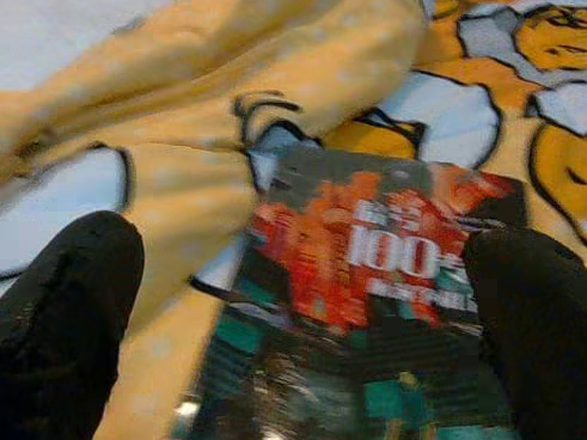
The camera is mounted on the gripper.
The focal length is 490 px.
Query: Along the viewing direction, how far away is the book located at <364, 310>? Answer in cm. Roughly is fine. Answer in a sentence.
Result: The picture puts the book located at <364, 310> at a depth of 23 cm.
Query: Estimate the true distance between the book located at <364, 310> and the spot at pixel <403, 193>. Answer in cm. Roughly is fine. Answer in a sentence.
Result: The Euclidean distance from the book located at <364, 310> to the spot at pixel <403, 193> measures 8 cm.
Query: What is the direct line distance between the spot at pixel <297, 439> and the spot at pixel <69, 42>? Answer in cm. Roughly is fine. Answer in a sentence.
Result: The distance of the spot at pixel <297, 439> from the spot at pixel <69, 42> is about 45 cm.
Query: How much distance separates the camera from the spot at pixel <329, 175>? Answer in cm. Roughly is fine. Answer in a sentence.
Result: The spot at pixel <329, 175> is at a depth of 28 cm.
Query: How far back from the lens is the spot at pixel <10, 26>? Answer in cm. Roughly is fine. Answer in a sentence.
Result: Looking through the camera, the spot at pixel <10, 26> is about 52 cm away.
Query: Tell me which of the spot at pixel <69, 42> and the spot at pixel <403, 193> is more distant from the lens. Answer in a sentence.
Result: Checking the spot at pixel <69, 42> against the spot at pixel <403, 193>, the farther from the camera turns out to be the spot at pixel <69, 42>.
